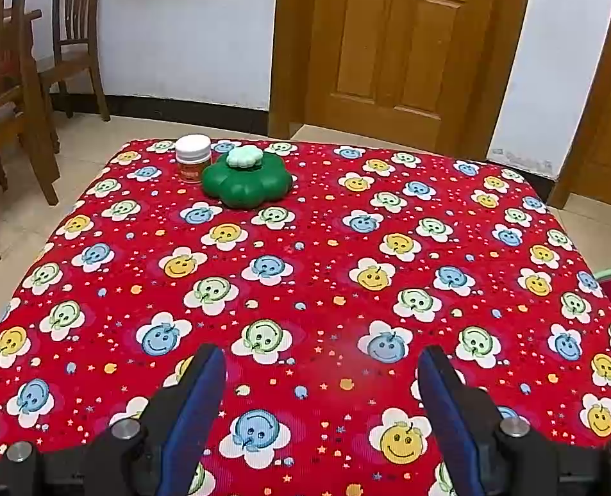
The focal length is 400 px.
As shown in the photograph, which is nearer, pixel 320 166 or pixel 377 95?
pixel 320 166

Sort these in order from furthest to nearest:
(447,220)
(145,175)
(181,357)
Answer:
(145,175), (447,220), (181,357)

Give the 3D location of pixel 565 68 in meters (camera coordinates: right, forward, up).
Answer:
(1.008, 1.182, 0.710)

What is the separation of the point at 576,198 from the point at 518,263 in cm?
174.7

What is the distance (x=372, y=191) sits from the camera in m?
0.428

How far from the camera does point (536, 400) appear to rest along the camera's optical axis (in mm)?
231

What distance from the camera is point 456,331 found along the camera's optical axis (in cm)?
28.0

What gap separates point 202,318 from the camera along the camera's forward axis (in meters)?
0.281

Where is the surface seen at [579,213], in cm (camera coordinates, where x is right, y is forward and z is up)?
(129.6, 153.8, 16.5)

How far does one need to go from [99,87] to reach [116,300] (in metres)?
2.003

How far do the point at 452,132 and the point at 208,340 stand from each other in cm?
173.0

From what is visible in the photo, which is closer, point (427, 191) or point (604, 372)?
point (604, 372)

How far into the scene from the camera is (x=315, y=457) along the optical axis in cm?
20.4

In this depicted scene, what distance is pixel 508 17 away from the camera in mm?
1154

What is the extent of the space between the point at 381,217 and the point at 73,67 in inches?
75.58

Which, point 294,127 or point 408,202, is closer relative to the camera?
point 408,202

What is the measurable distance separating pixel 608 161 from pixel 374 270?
1939 millimetres

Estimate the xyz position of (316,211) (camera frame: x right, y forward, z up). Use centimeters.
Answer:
(1.1, 39.0, 3.7)

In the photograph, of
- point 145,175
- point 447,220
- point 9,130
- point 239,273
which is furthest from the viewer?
point 9,130

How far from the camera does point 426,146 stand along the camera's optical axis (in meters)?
1.787

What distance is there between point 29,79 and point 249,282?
137.3 centimetres

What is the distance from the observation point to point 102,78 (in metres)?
1.840

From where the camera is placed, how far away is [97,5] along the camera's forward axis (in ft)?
5.137
